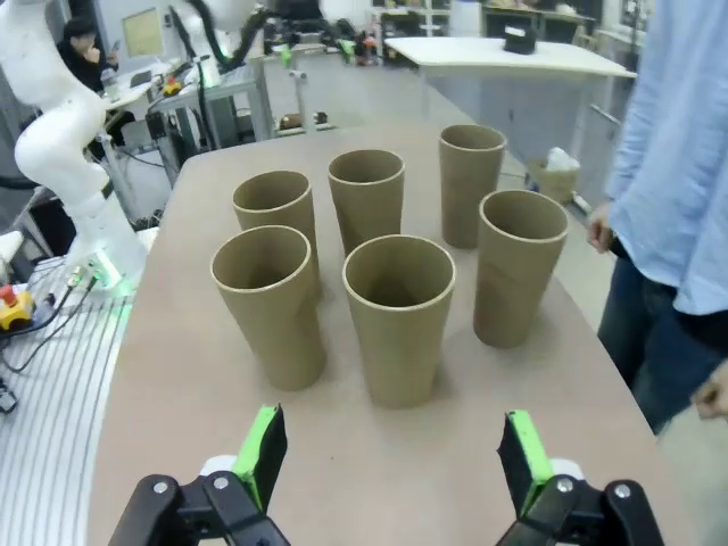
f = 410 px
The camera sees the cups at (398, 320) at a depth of 11.2 inches.
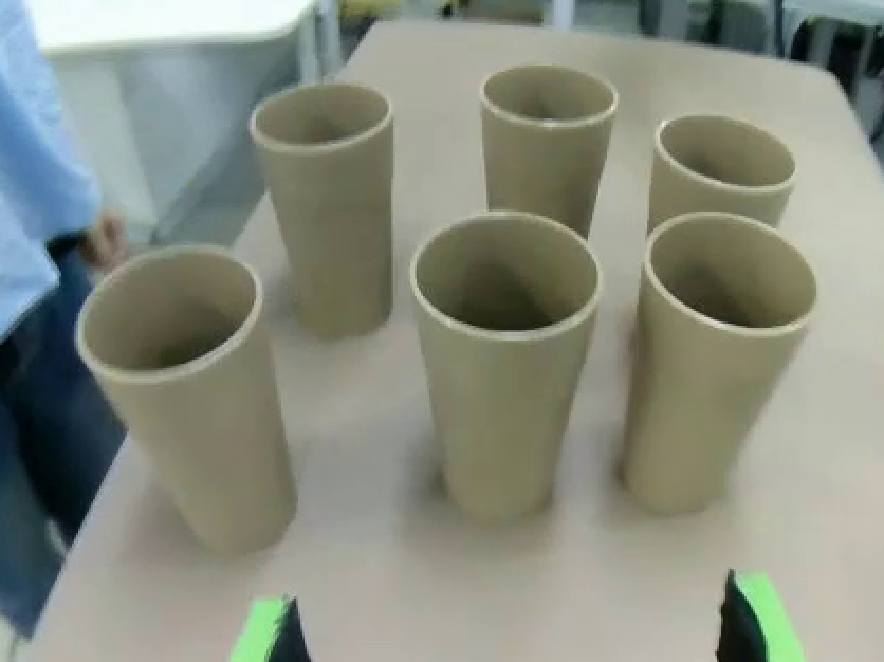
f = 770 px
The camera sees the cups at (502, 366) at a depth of 12.6 inches.
